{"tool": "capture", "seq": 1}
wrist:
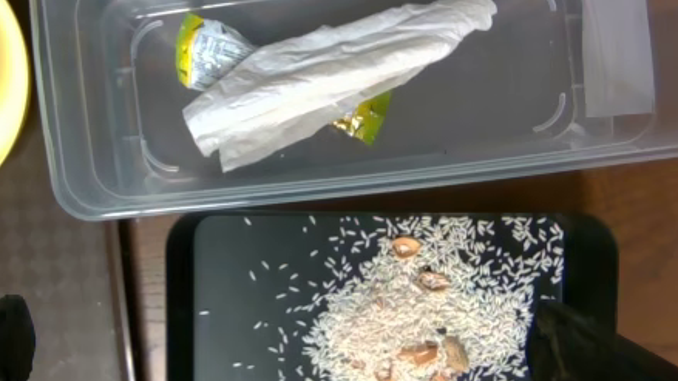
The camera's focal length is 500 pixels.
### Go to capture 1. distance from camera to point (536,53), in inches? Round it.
14 inches

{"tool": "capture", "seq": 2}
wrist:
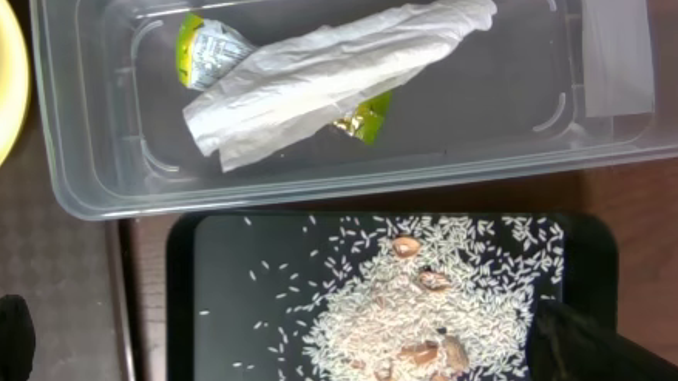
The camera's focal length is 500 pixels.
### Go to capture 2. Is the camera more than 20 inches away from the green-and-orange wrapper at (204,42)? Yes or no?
No

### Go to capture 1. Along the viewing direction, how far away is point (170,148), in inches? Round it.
13 inches

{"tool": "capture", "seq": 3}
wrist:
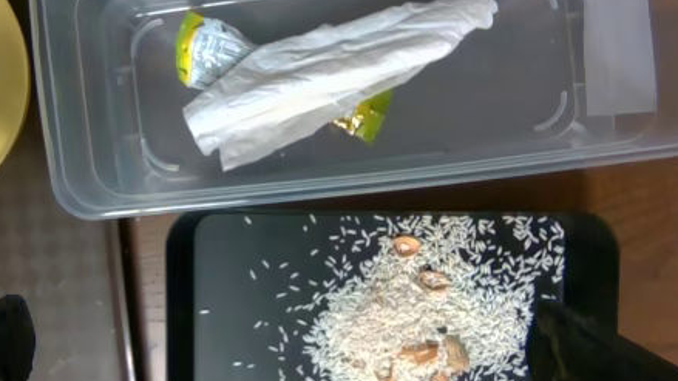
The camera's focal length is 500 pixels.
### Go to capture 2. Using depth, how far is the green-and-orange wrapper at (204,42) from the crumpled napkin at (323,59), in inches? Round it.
3 inches

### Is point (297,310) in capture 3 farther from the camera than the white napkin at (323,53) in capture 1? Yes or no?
Yes

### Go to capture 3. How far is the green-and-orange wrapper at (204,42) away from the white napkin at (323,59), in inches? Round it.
3 inches

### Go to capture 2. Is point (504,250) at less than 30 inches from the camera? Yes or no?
Yes

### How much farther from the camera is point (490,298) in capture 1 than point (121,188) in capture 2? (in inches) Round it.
3 inches

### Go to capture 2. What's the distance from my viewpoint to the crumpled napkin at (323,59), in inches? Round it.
12 inches

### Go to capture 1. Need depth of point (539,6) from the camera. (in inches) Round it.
14 inches

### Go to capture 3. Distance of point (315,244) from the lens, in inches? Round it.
13 inches

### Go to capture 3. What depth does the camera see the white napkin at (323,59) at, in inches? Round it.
12 inches

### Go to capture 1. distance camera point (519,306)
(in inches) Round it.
14 inches

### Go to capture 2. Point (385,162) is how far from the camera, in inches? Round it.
13 inches

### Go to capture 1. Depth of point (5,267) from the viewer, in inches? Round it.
13 inches

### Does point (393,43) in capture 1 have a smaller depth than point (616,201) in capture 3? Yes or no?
Yes

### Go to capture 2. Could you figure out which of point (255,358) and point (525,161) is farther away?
Point (255,358)

